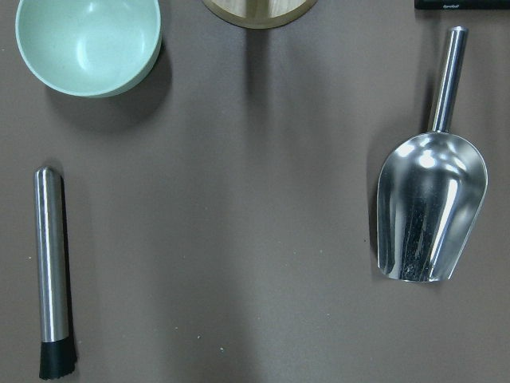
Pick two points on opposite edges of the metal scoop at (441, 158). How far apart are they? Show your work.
Physical size ≈ 8.0 cm
Edges: (403, 142), (486, 177)
Apparent size = √((486 - 403)² + (177 - 142)²) = 90 px
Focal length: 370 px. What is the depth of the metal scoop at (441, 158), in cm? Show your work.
Distance from the camera = focal length · physical size / apparent size = 370 · 8.0 / 90 = 32.9 cm
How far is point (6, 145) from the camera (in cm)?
38.9
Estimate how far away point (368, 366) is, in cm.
36.9
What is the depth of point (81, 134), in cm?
38.7
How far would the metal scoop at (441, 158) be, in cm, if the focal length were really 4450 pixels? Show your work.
Distance from the camera = focal length · physical size / apparent size = 4450 · 8.0 / 90 = 395.6 cm
